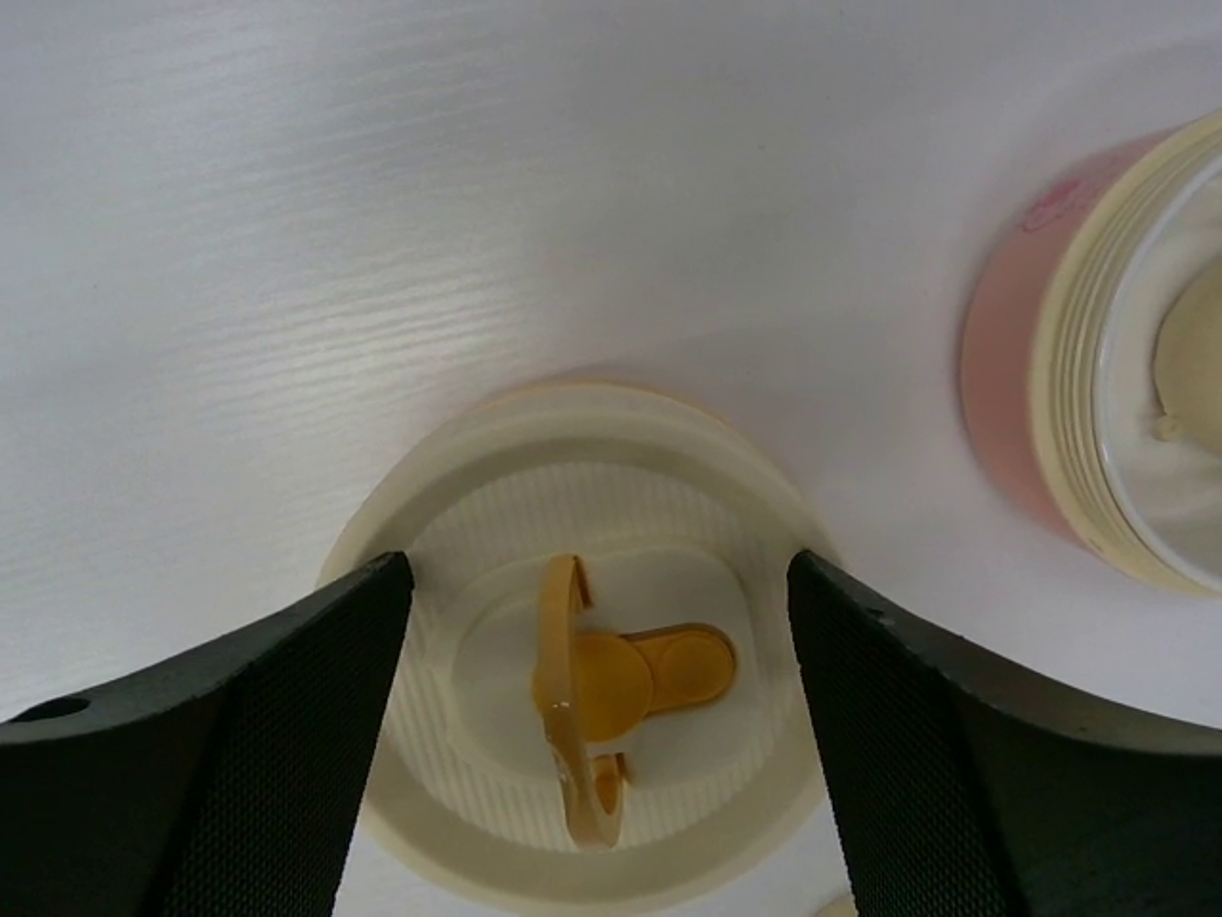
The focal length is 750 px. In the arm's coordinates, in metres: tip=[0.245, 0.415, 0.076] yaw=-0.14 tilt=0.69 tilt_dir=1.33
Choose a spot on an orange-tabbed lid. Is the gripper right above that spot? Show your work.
Orange-tabbed lid: pixel (478, 535)
Where the gripper would land: (592, 566)
Gap right in the picture ≈ -0.023 m
Gap up in the picture ≈ 0.006 m
Picture right, in the arm's axes = (cos(yaw), sin(yaw)) = (cos(-0.14), sin(-0.14)) = (0.990, -0.140)
Picture up, in the arm's axes = (-sin(yaw), cos(yaw)) = (0.140, 0.990)
Move = gap right × picture right + gap up × picture up = -0.023 × (0.990, -0.140) + 0.006 × (0.140, 0.990) = (-0.022, 0.009) m
Target = tip + move = (0.245, 0.415) + (-0.022, 0.009) = (0.223, 0.424) m
Length of the move = √((-0.022)² + 0.009²) = 0.024 m
Lined up (within 0.02 m)? 0.024 ≥ 0.02, so no
